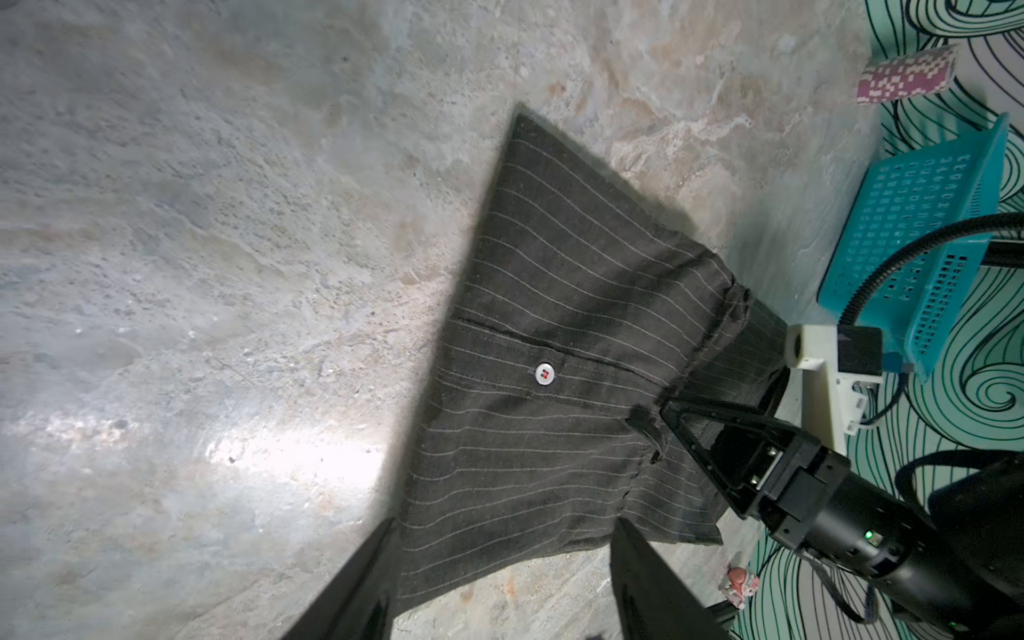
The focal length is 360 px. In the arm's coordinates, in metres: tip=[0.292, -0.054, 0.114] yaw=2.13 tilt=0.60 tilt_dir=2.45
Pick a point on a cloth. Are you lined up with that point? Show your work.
Cloth: at (592, 292)
Spot straight below the gripper: (384, 381)
Error right in the image: about 0.130 m
Error up in the image: about 0.031 m
Image right, in the arm's axes = (cos(yaw), sin(yaw)) = (cos(2.13), sin(2.13)) = (-0.531, 0.848)
Image up, in the arm's axes = (-sin(yaw), cos(yaw)) = (-0.848, -0.531)
Move = error right * image right + error up * image up = 0.130 * (-0.531, 0.848) + 0.031 * (-0.848, -0.531) = (-0.095, 0.094) m
Target = tip + move = (0.292, -0.054) + (-0.095, 0.094) = (0.197, 0.040) m
Distance to move = sqrt((-0.095)^2 + 0.094^2) = 0.134 m
Lined up (within 0.02 m)? 0.134 >= 0.02, so no
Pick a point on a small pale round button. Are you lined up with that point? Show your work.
Small pale round button: at (545, 372)
Spot straight below the gripper: (384, 381)
Error right in the image: about 0.093 m
Error up in the image: about -0.012 m, ignoring height (the point only appears above the landing spot because of the viewpoint)
Image right, in the arm's axes = (cos(yaw), sin(yaw)) = (cos(2.13), sin(2.13)) = (-0.531, 0.848)
Image up, in the arm's axes = (-sin(yaw), cos(yaw)) = (-0.848, -0.531)
Move = error right * image right + error up * image up = 0.093 * (-0.531, 0.848) + (-0.012) * (-0.848, -0.531) = (-0.039, 0.085) m
Target = tip + move = (0.292, -0.054) + (-0.039, 0.085) = (0.253, 0.031) m
Distance to move = sqrt((-0.039)^2 + 0.085^2) = 0.094 m
Lined up (within 0.02 m)? 0.094 >= 0.02, so no
